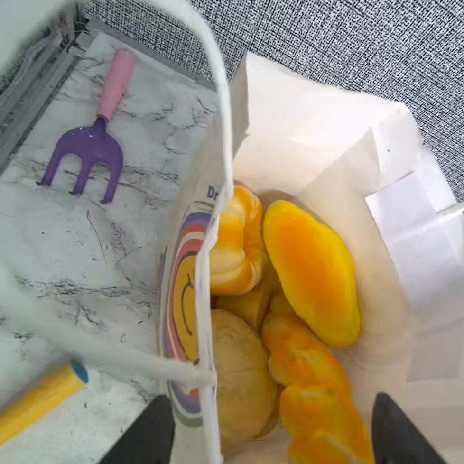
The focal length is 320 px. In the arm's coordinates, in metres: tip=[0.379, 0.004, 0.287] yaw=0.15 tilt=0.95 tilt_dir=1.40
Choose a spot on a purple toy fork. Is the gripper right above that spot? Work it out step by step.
Purple toy fork: at (91, 150)
Where the gripper would land: (153, 391)
Gap right in the picture ~ -0.104 m
Gap up in the picture ~ 0.242 m
Picture right, in the arm's axes = (cos(yaw), sin(yaw)) = (cos(0.15), sin(0.15)) = (0.989, 0.149)
Picture up, in the arm's axes = (-sin(yaw), cos(yaw)) = (-0.149, 0.989)
Move = gap right * picture right + gap up * picture up = -0.104 * (0.989, 0.149) + 0.242 * (-0.149, 0.989) = (-0.139, 0.224) m
New position = tip + move = (0.379, 0.004) + (-0.139, 0.224) = (0.240, 0.228) m
Length of the move = sqrt((-0.139)**2 + 0.224**2) = 0.264 m
Lined up (within 0.02 m)? 0.264 >= 0.02, so no
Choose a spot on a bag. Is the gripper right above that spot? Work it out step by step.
Bag: at (417, 244)
Where the gripper would land: (153, 391)
Gap right in the picture ~ 0.128 m
Gap up in the picture ~ 0.086 m
Picture right, in the arm's axes = (cos(yaw), sin(yaw)) = (cos(0.15), sin(0.15)) = (0.989, 0.149)
Picture up, in the arm's axes = (-sin(yaw), cos(yaw)) = (-0.149, 0.989)
Move = gap right * picture right + gap up * picture up = 0.128 * (0.989, 0.149) + 0.086 * (-0.149, 0.989) = (0.114, 0.104) m
New position = tip + move = (0.379, 0.004) + (0.114, 0.104) = (0.493, 0.108) m
Length of the move = sqrt(0.114**2 + 0.104**2) = 0.154 m
Lined up (within 0.02 m)? 0.154 >= 0.02, so no
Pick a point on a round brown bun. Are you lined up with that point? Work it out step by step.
Round brown bun: at (239, 373)
Where the gripper would land: (153, 391)
Gap right in the picture ~ 0.055 m
Gap up in the picture ~ 0.015 m
Picture right, in the arm's axes = (cos(yaw), sin(yaw)) = (cos(0.15), sin(0.15)) = (0.989, 0.149)
Picture up, in the arm's axes = (-sin(yaw), cos(yaw)) = (-0.149, 0.989)
Move = gap right * picture right + gap up * picture up = 0.055 * (0.989, 0.149) + 0.015 * (-0.149, 0.989) = (0.052, 0.023) m
New position = tip + move = (0.379, 0.004) + (0.052, 0.023) = (0.431, 0.027) m
Length of the move = sqrt(0.052**2 + 0.023**2) = 0.057 m
Lined up (within 0.02 m)? 0.057 >= 0.02, so no
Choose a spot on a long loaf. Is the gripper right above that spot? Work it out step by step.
Long loaf: at (314, 274)
Where the gripper would land: (153, 391)
Gap right in the picture ~ 0.091 m
Gap up in the picture ~ 0.080 m
Picture right, in the arm's axes = (cos(yaw), sin(yaw)) = (cos(0.15), sin(0.15)) = (0.989, 0.149)
Picture up, in the arm's axes = (-sin(yaw), cos(yaw)) = (-0.149, 0.989)
Move = gap right * picture right + gap up * picture up = 0.091 * (0.989, 0.149) + 0.080 * (-0.149, 0.989) = (0.078, 0.093) m
New position = tip + move = (0.379, 0.004) + (0.078, 0.093) = (0.457, 0.097) m
Length of the move = sqrt(0.078**2 + 0.093**2) = 0.121 m
Lined up (within 0.02 m)? 0.121 >= 0.02, so no
